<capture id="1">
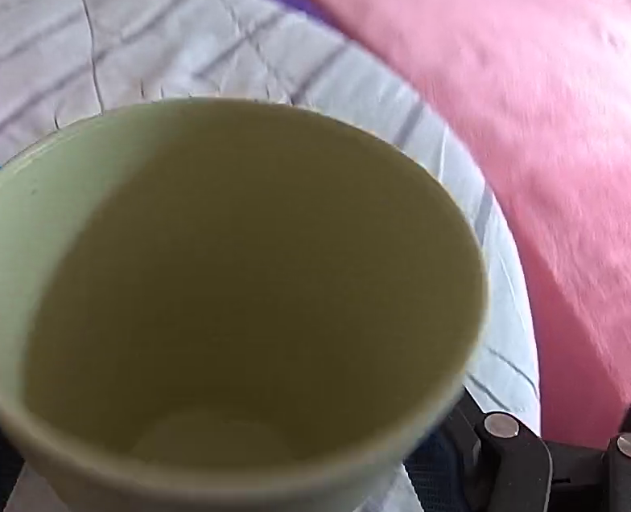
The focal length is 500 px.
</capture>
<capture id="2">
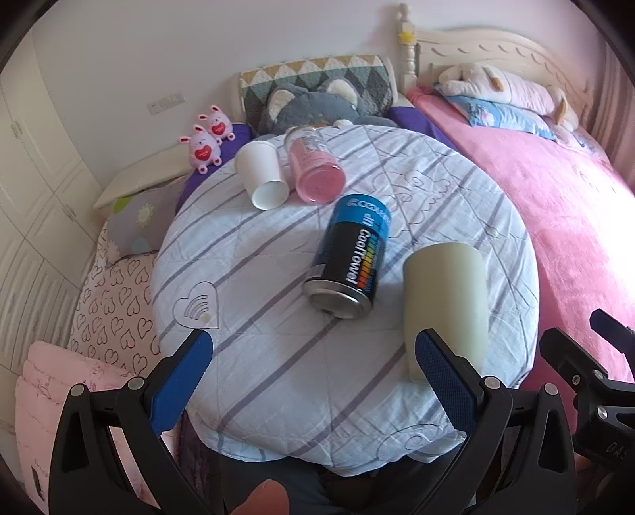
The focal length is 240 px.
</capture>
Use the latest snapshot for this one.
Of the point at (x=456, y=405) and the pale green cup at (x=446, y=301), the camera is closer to the point at (x=456, y=405).
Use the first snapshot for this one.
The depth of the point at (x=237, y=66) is 30 centimeters.
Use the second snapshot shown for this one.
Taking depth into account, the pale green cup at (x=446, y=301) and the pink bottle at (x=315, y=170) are 22 centimeters apart.
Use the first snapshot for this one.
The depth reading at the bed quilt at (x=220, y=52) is 31 centimeters.
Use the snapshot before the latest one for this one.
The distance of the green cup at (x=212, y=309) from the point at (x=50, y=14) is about 32 centimeters.
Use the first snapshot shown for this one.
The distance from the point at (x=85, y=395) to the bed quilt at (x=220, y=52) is 26 centimeters.
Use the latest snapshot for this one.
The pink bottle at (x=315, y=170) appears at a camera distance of 29 centimeters.
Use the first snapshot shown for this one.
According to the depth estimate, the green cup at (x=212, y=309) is 12 centimeters from the camera.
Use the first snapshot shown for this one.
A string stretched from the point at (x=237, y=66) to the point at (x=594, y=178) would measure 50 centimeters.
